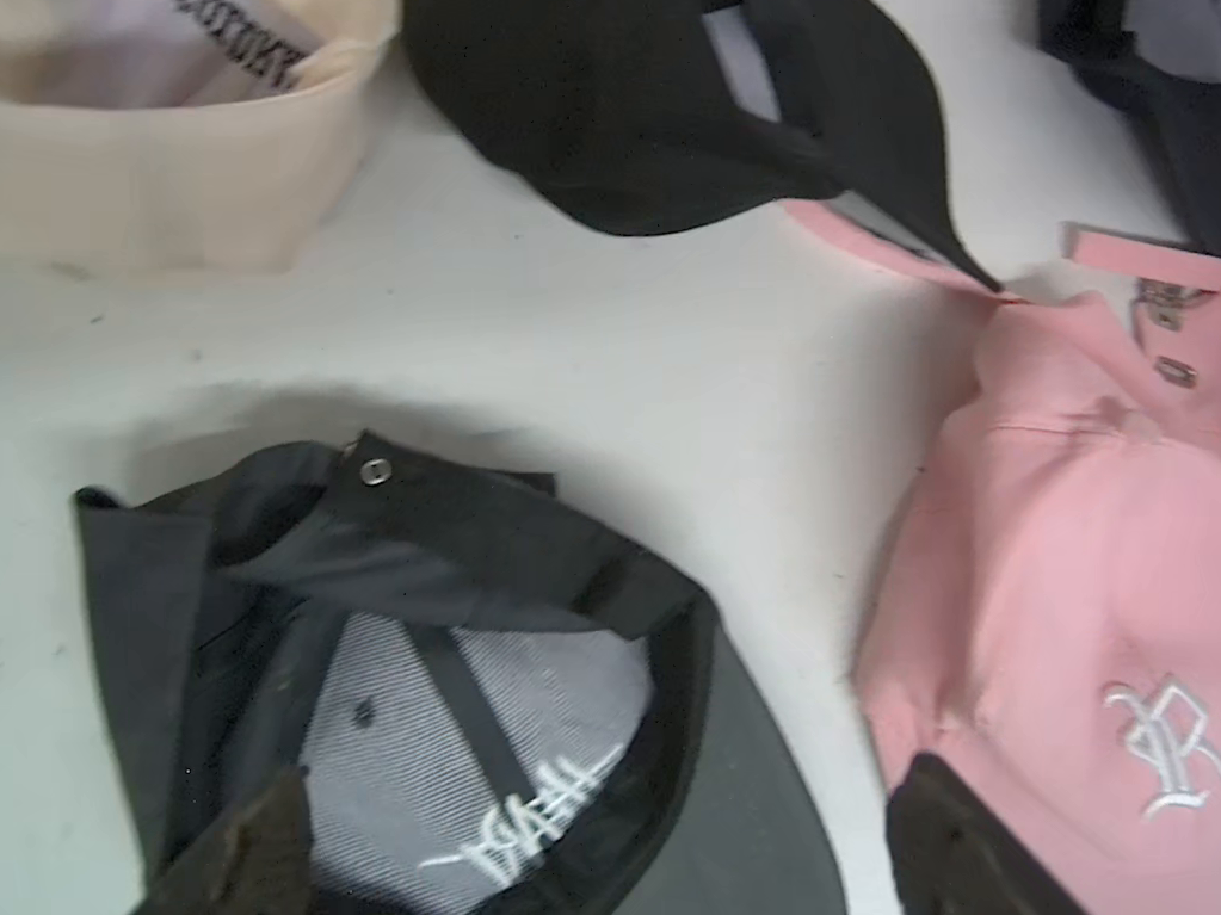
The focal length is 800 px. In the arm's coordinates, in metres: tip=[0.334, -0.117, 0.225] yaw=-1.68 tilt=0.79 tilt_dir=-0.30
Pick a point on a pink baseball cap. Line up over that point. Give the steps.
Pink baseball cap: at (1090, 640)
Where the gripper would land: (506, 681)
Gap right in the image ≈ 0.205 m
Gap up in the image ≈ 0.010 m
Image right, in the arm's axes = (cos(yaw), sin(yaw)) = (cos(-1.68), sin(-1.68)) = (-0.109, -0.994)
Image up, in the arm's axes = (-sin(yaw), cos(yaw)) = (0.994, -0.109)
Move = gap right × image right + gap up × image up = 0.205 × (-0.109, -0.994) + 0.010 × (0.994, -0.109) = (-0.012, -0.205) m
Goal = tip + move = (0.334, -0.117) + (-0.012, -0.205) = (0.322, -0.322) m
Length of the move = √((-0.012)² + (-0.205)²) = 0.205 m
Lined up to begin with (within 0.02 m)? 0.205 ≥ 0.02, so no
